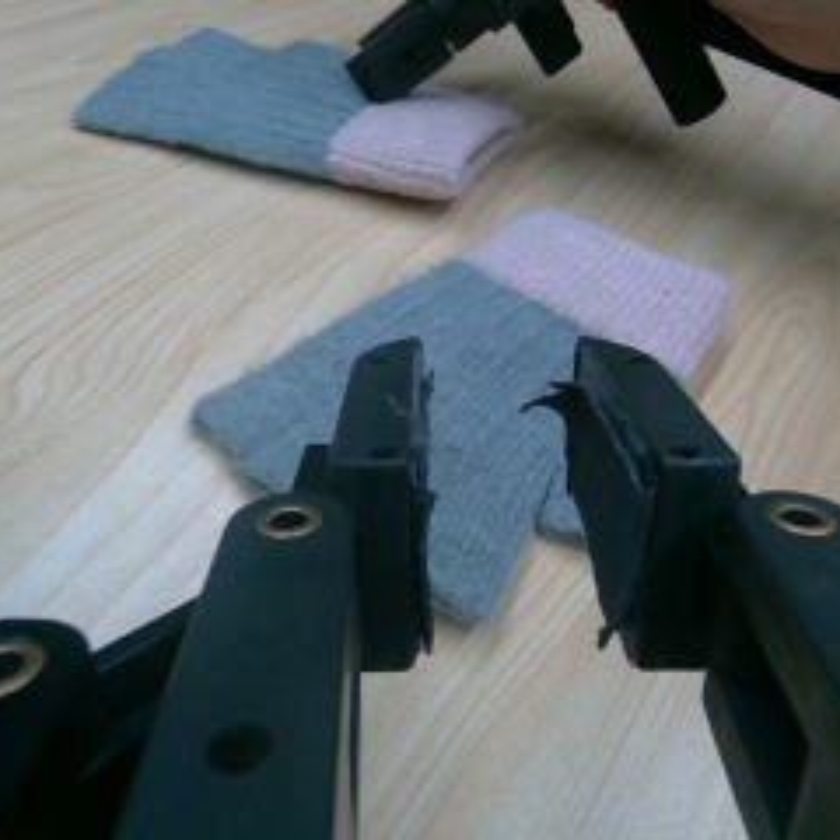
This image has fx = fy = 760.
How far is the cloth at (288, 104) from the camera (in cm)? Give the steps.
Actual size ≈ 15.2 cm
Edge pixels: (127, 70), (503, 150)
Size in pixels = √((503 − 127)² + (150 − 70)²) = 384 px
Distance from the camera = focal length × actual size ÷ size in pixels = 760 × 15.2 ÷ 384 = 30.1 cm
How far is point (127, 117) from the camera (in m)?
0.277
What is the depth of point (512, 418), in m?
0.205
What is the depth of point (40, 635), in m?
0.063
